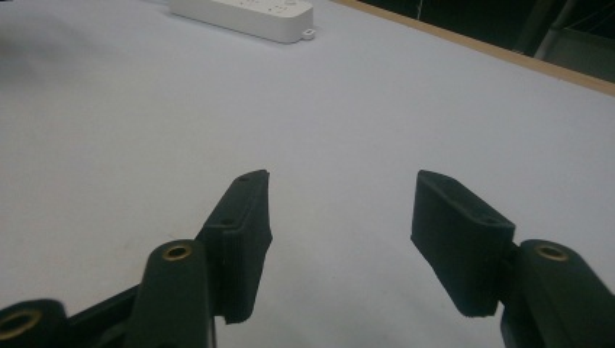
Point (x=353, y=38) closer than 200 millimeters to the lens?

Nope

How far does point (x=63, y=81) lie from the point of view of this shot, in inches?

Approximately 11.5 inches

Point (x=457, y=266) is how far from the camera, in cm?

Approximately 7.8 centimeters

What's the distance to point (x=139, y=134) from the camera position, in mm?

Approximately 244 millimeters

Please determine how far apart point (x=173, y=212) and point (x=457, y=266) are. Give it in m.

Approximately 0.165 meters

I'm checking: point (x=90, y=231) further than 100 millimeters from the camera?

Yep

